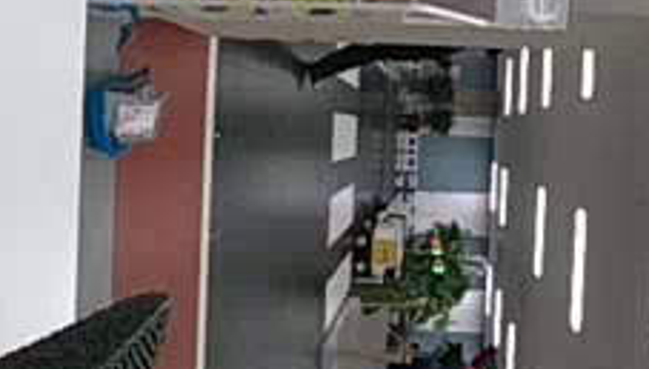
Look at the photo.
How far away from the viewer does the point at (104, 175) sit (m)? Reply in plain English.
Depth: 2.24m.
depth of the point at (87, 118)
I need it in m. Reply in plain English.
About 2.11m from the camera.
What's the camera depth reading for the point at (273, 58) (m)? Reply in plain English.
It's roughly 4.33m from the lens.
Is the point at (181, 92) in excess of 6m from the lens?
no
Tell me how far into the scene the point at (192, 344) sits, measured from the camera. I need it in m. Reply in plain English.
It's 3.26m away.
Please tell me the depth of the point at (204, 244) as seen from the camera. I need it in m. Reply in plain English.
Close to 3.28m.
